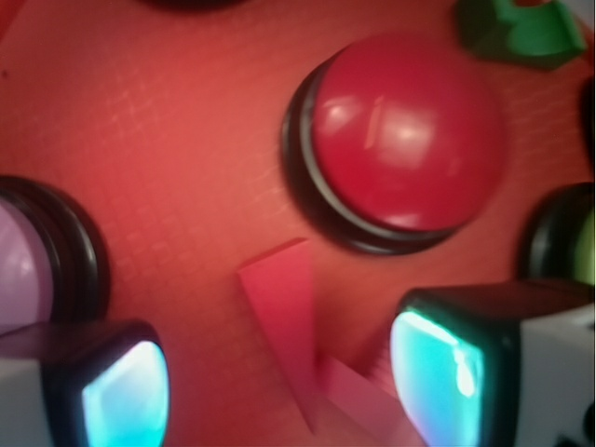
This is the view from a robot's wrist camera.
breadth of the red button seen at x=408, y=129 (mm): 67
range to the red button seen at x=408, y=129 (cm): 9.8
